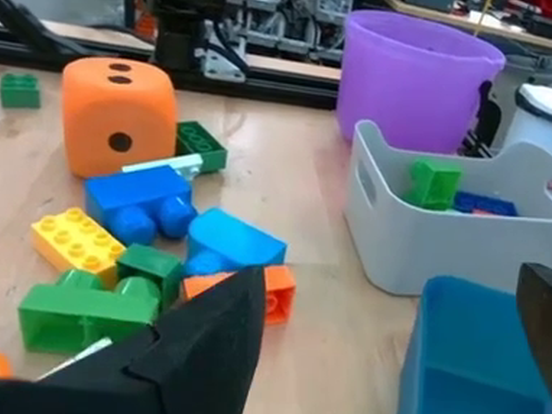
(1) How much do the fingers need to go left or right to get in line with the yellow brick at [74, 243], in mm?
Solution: 178 millimetres to the left.
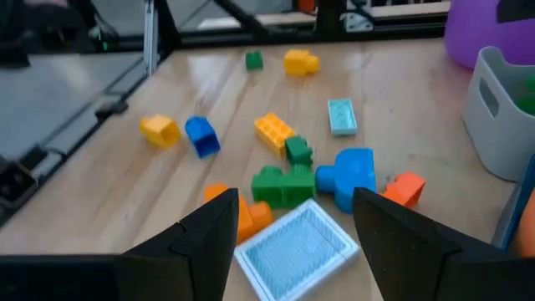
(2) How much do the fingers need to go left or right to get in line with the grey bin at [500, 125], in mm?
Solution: 204 millimetres to the right.
